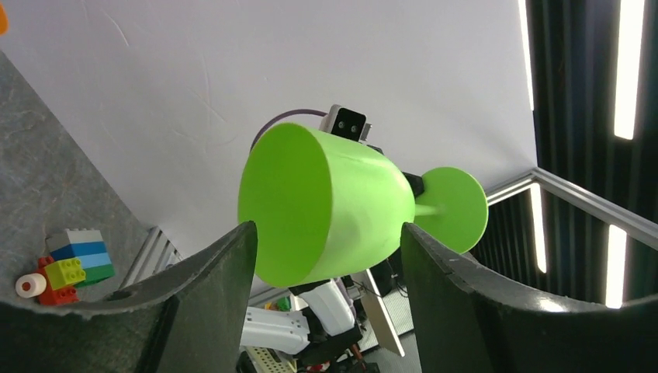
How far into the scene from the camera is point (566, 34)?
6.426 ft

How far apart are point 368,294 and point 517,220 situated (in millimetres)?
3022

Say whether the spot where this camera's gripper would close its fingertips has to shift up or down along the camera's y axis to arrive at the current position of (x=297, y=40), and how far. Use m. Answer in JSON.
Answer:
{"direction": "up", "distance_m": 0.306}

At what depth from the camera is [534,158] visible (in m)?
0.881

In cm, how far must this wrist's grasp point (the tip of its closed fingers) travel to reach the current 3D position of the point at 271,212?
4.3

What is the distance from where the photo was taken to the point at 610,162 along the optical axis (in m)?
2.051

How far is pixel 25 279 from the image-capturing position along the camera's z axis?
396 mm

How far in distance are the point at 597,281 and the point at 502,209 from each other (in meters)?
1.170

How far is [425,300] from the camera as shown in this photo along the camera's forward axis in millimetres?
108

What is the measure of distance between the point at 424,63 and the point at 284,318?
0.586m

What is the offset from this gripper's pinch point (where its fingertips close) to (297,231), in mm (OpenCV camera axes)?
(-16, 3, 15)

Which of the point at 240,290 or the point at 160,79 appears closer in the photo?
the point at 240,290

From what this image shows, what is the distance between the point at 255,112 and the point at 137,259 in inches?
14.57

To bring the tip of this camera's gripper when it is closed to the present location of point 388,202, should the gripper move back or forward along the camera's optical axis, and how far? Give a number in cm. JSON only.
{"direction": "forward", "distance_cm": 3.0}

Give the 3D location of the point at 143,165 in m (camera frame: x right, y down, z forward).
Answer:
(-0.397, -0.047, 0.695)

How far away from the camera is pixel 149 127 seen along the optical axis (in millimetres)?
667

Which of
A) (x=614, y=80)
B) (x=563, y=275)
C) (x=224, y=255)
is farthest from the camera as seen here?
(x=563, y=275)

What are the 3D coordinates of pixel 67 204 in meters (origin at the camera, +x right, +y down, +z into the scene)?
(-0.425, 0.027, 0.527)

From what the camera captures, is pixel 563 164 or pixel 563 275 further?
pixel 563 275

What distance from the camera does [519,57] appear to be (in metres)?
0.753

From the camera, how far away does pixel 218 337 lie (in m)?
0.096

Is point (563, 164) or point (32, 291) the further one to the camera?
point (563, 164)

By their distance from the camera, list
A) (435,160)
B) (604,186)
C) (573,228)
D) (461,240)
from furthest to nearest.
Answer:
(573,228) → (604,186) → (435,160) → (461,240)

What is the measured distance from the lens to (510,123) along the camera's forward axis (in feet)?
2.697

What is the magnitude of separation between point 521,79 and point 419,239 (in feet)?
2.693

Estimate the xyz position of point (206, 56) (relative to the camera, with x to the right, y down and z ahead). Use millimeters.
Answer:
(-244, -249, 632)

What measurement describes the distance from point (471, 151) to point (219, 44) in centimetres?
62.2
